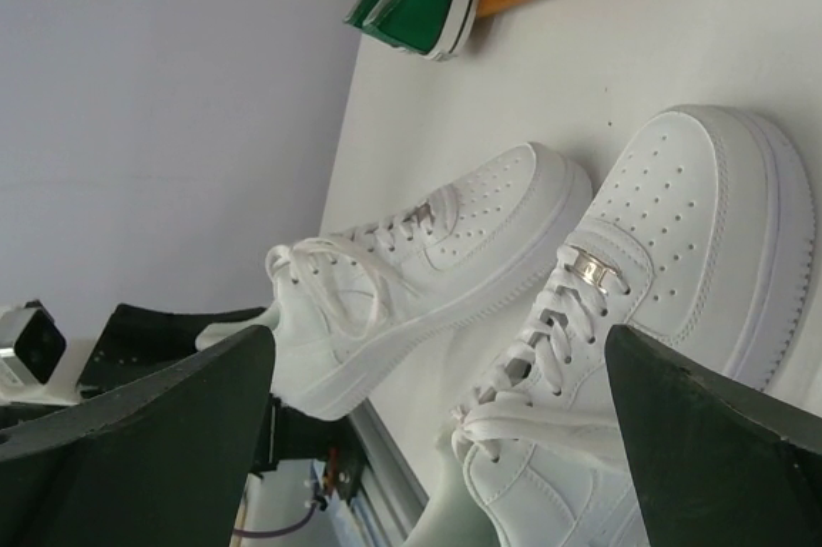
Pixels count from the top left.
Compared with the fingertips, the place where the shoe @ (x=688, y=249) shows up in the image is higher.
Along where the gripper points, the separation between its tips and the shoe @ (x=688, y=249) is 7 cm.
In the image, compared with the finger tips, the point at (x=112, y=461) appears lower.
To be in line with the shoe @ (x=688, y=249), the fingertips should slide 10 cm right.
